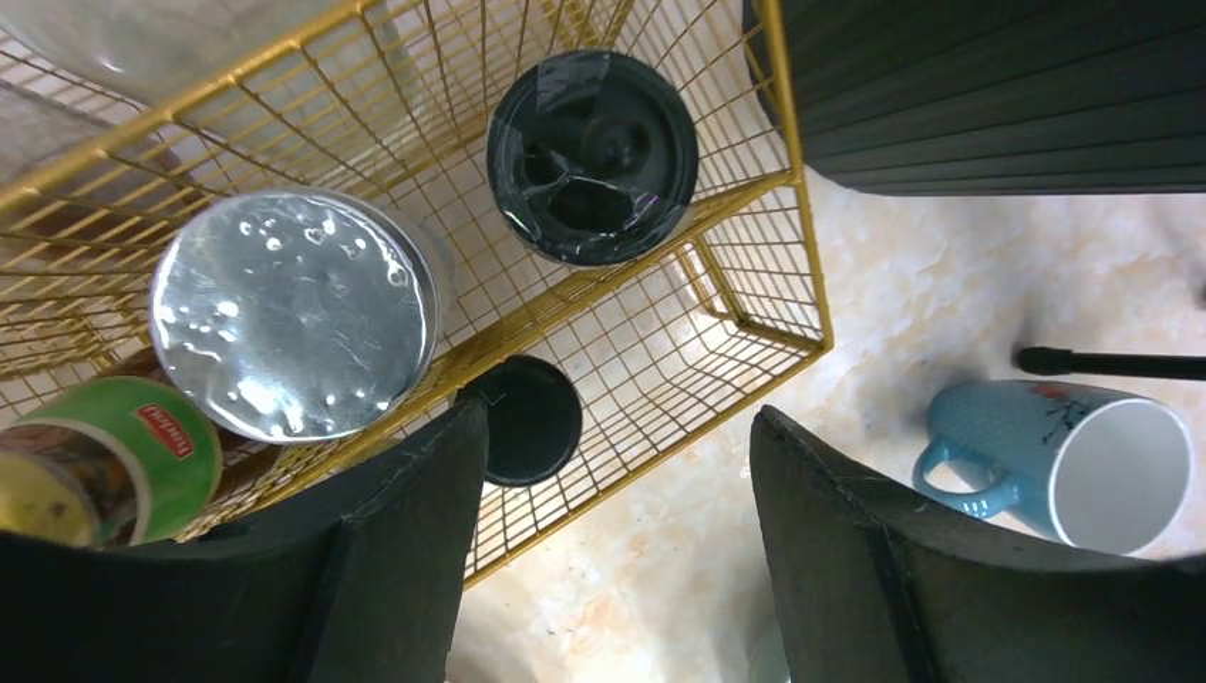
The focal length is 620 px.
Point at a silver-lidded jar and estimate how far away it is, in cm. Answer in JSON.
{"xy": [303, 295], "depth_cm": 13.1}
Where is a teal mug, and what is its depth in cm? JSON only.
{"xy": [1115, 433], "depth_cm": 31.7}
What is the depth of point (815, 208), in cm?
35.0
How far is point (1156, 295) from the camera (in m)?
0.406
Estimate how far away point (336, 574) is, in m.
0.070
